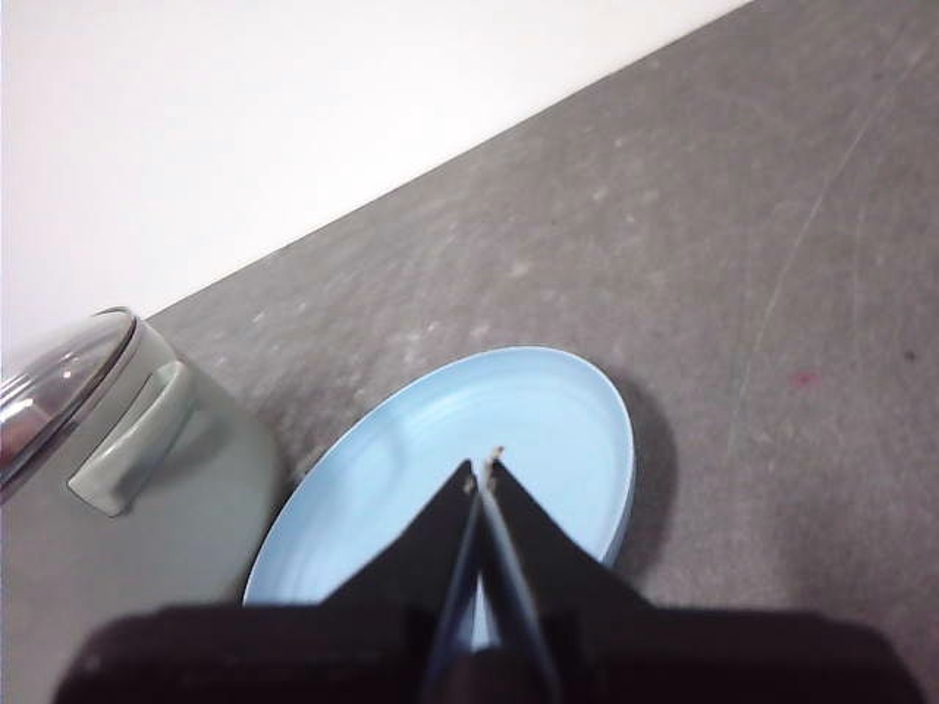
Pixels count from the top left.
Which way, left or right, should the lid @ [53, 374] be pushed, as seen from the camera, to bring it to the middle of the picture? Right
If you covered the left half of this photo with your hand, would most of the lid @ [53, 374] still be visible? No
